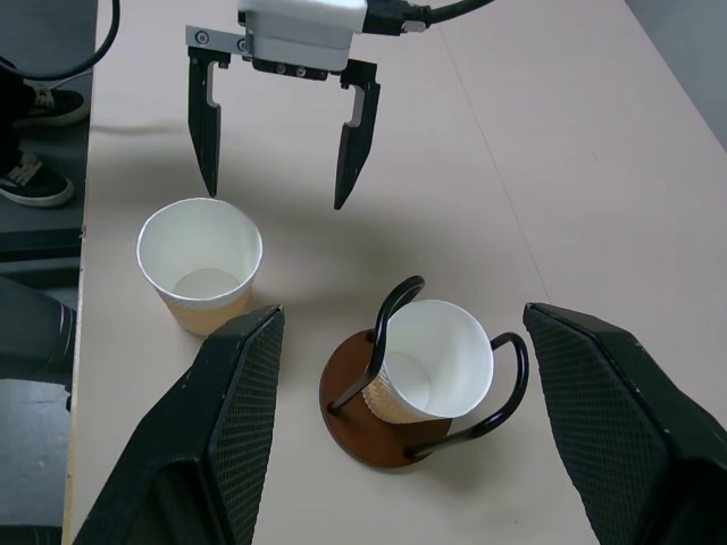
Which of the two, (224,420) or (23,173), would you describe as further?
(23,173)

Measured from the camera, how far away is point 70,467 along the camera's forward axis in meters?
0.27

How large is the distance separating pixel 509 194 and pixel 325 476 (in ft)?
1.07

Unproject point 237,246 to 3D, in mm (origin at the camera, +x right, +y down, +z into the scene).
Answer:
(-84, -18, 314)

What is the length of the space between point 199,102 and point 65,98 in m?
1.20

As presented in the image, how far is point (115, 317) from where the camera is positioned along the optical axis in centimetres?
31.8

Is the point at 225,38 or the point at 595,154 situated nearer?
the point at 225,38

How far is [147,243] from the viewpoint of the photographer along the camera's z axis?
0.878 feet

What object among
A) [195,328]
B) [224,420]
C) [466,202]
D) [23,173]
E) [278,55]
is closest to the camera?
[224,420]

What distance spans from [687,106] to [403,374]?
645 mm

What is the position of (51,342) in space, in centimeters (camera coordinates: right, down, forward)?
(-30.6, 6.9, 44.4)

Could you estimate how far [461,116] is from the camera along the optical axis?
50.1 centimetres

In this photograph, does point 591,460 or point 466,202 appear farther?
point 466,202

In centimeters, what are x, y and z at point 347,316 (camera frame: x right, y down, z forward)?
(-0.9, 3.5, 36.2)

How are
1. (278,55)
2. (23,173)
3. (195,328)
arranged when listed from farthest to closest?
(23,173) → (195,328) → (278,55)

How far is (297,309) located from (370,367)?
0.14 m

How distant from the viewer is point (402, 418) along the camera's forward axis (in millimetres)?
286

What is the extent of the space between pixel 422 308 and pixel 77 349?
0.766 ft

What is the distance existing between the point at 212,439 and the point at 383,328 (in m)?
0.17

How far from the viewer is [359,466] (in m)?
0.32

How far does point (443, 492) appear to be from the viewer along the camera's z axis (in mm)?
322

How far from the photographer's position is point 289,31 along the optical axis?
0.633 ft

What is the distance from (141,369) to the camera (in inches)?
12.11
